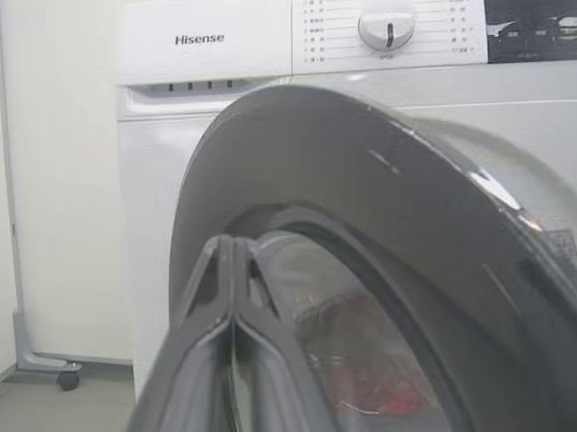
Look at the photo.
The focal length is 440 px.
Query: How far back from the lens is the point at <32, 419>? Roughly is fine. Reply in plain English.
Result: 41 in, roughly.
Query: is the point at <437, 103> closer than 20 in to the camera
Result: Yep
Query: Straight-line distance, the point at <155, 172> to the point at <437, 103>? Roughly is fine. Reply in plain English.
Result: Roughly 12 in in a straight line.
